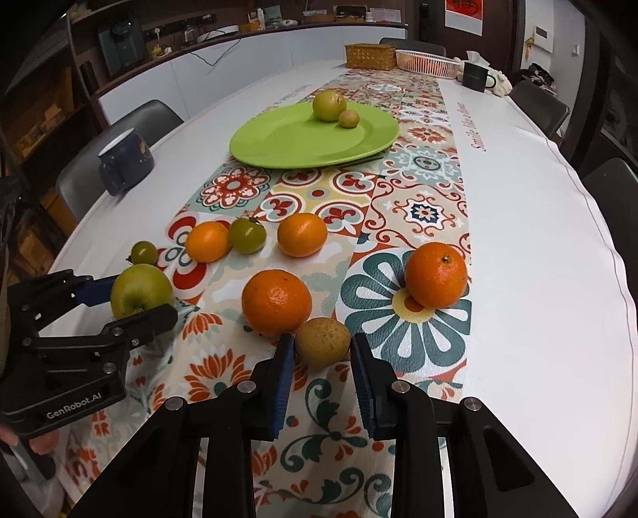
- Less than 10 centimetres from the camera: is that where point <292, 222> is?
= no
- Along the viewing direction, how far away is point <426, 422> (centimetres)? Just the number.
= 5.6
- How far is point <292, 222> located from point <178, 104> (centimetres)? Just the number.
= 116.2
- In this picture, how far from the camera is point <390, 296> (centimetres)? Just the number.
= 15.6
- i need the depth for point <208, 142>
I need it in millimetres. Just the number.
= 332
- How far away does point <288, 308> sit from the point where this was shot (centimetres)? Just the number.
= 12.5
